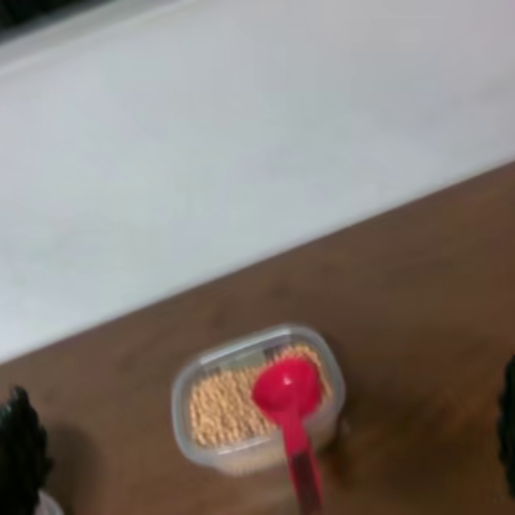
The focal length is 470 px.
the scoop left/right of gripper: right
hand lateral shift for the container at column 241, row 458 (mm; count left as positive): +13
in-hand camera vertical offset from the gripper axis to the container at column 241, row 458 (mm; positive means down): +248
